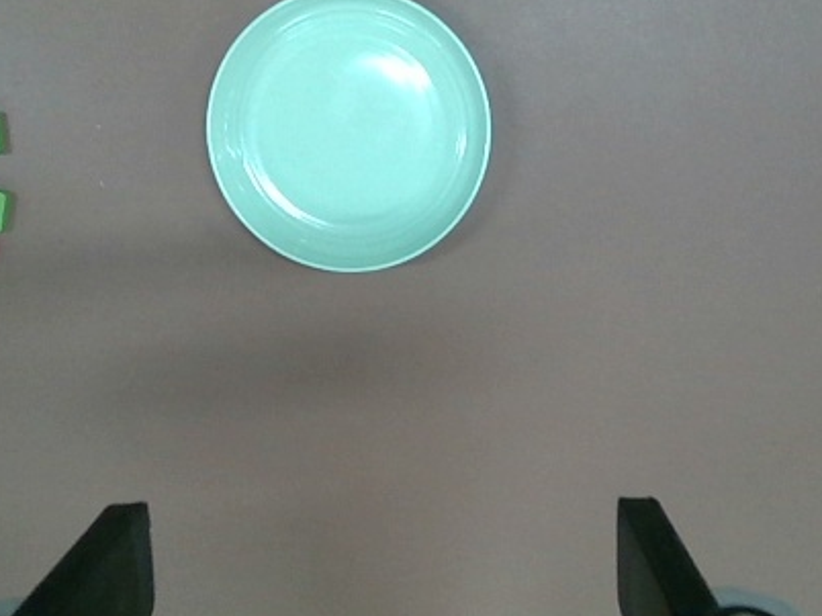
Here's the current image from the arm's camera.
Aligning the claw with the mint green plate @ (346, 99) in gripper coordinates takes 4.9 cm to the left and 10.3 cm up.
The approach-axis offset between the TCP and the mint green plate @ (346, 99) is 42.0 cm.
